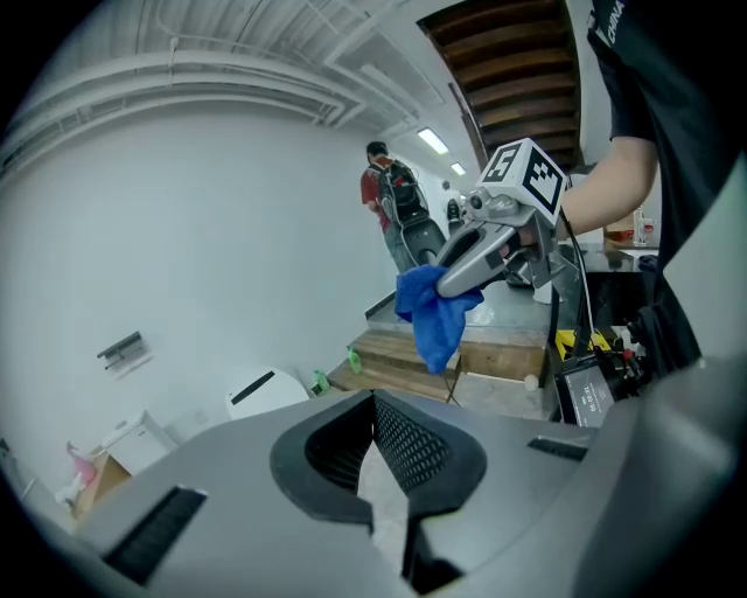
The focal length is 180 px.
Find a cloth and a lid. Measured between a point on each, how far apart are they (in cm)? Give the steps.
Cloth: pixel (431, 313), depth: about 20.2 cm
Lid: pixel (265, 389), depth: about 86.4 cm
Difference across the image: about 85.6 cm
Depth difference = 86.4 - 20.2 = 66.2 cm
Total distance = sqrt(difference across the image^2 + depth difference^2) = sqrt(85.6^2 + 66.2^2) = 108.2 cm
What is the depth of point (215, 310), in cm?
90.9
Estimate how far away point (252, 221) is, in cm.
109.2
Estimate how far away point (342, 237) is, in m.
1.723
